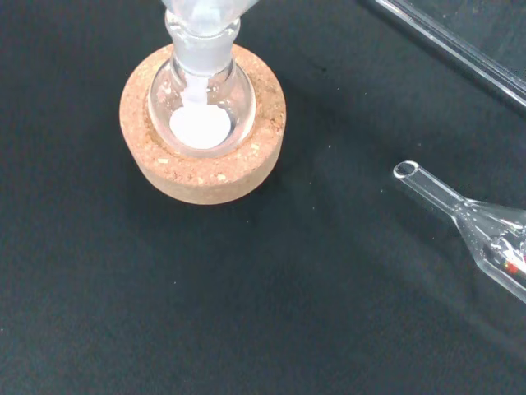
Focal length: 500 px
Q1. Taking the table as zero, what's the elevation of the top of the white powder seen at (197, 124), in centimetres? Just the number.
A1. 6.0

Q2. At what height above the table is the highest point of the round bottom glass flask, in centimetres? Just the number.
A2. 8.9

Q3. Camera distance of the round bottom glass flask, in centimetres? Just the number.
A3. 22.3

